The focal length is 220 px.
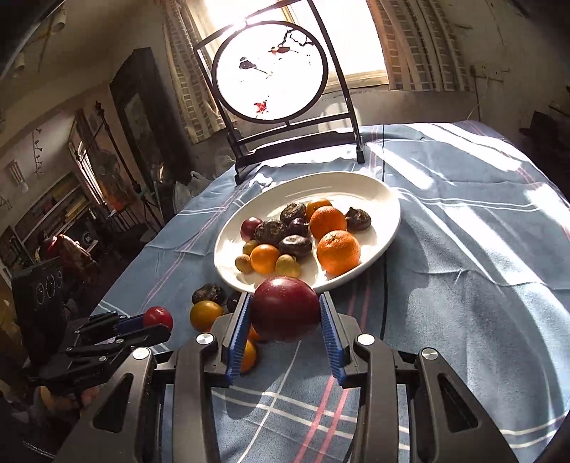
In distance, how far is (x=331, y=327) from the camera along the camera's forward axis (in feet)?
0.289

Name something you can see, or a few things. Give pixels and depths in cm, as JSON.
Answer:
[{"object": "white oval plate", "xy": [356, 185], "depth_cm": 32.5}, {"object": "dark red plum", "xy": [285, 310], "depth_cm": 11.1}, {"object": "round painted screen", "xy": [269, 71], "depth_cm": 42.9}]

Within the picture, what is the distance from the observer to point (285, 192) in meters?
0.386

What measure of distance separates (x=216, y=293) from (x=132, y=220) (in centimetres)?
300.3

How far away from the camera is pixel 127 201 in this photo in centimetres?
211.9

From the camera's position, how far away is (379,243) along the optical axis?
0.223 m

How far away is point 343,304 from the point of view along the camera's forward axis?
0.675 ft

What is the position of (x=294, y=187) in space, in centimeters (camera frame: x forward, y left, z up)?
(38.6, -1.3, 9.8)

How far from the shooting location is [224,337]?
0.262ft

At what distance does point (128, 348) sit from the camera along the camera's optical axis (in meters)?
0.128

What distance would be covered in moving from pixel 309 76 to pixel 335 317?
0.554 metres

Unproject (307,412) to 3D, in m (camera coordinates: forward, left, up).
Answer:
(0.132, -0.016, -0.132)

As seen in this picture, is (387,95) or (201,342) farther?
(387,95)

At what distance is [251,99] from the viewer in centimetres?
48.5

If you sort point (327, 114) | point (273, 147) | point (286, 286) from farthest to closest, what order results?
point (327, 114), point (273, 147), point (286, 286)

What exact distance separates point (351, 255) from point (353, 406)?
0.137 m

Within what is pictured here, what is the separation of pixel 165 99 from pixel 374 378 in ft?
6.383

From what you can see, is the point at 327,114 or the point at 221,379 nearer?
the point at 221,379
